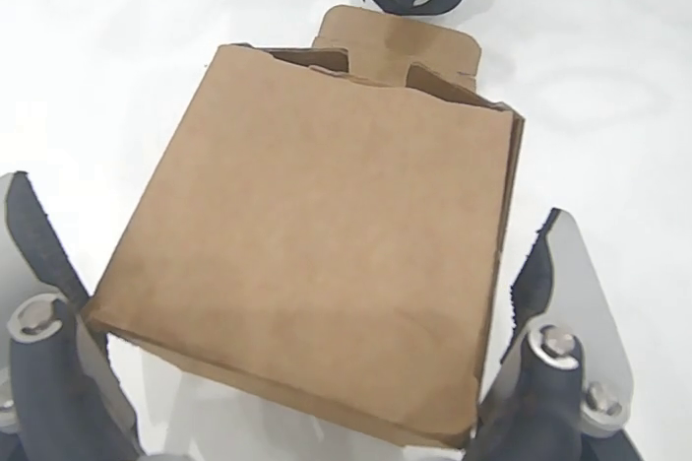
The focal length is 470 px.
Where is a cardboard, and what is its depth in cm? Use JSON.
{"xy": [311, 243], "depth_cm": 9.7}
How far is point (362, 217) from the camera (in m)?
0.101
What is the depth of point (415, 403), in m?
0.086
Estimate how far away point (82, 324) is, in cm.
8.3
